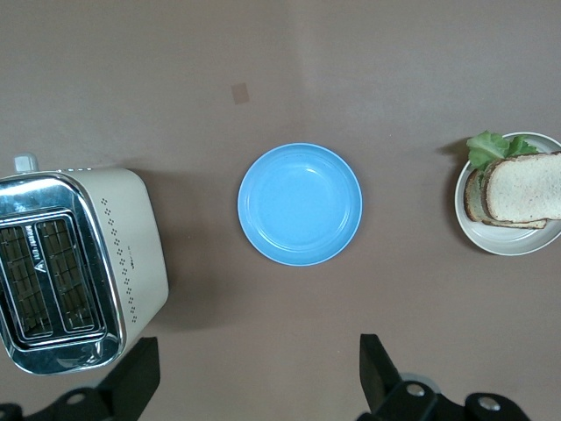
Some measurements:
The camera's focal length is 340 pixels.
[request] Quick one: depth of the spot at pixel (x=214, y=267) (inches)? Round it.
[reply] It's 23 in away.
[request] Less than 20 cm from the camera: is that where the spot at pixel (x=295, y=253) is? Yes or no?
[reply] no
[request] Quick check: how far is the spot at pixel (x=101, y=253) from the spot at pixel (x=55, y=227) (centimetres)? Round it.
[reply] roughly 6 cm
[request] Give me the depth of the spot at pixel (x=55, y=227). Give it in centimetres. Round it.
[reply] The depth is 39 cm.
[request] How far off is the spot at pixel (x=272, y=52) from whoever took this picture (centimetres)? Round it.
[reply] Maybe 53 cm.
